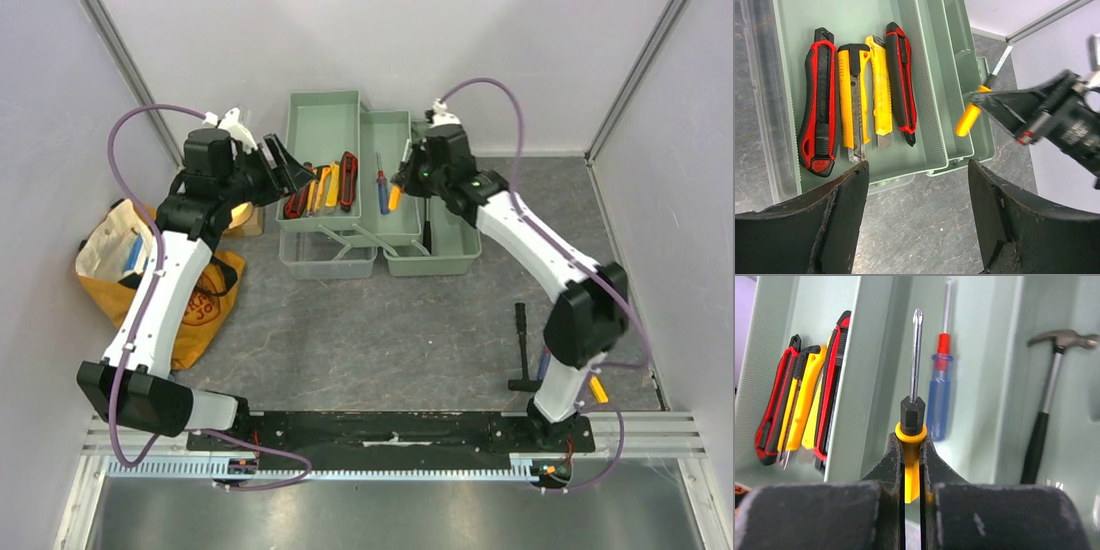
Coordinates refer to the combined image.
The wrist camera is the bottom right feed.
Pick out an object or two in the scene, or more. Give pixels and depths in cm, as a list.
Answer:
- yellow-handled screwdriver (912, 415): 11.7 cm

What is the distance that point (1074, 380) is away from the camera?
30.8 cm

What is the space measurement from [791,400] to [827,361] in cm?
7.7

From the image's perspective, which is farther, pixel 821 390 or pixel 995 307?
pixel 995 307

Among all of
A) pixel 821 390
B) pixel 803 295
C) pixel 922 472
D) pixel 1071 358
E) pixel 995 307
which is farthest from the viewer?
pixel 1071 358

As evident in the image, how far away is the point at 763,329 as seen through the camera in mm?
269

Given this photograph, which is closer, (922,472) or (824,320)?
(922,472)

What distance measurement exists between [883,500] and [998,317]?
0.247m

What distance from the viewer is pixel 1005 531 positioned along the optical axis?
0.099 ft

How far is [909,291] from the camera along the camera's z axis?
28.7 centimetres

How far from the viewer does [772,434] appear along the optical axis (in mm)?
260

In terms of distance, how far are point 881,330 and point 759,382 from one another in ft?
0.567

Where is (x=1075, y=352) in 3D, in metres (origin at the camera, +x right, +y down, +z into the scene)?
(0.224, -0.087, 0.311)

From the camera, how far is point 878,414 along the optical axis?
291 millimetres

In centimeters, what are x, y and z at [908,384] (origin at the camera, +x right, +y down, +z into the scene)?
(-1.0, -3.6, 27.7)

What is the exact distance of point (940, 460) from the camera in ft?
0.331

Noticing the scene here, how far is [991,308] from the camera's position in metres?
0.240

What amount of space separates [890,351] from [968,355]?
0.104 m
